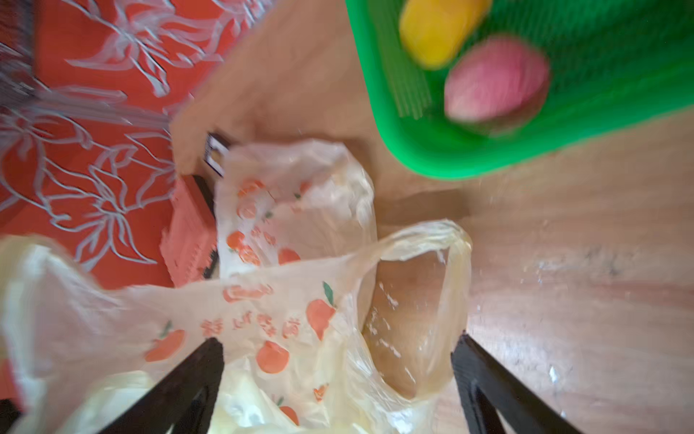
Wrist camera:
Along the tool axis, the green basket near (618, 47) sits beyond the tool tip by 15.6 cm.
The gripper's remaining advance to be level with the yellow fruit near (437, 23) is 18.1 cm.
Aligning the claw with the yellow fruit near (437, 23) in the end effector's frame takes 7.9 cm to the right and 12.8 cm up.
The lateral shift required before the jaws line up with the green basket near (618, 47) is 21.0 cm to the right.
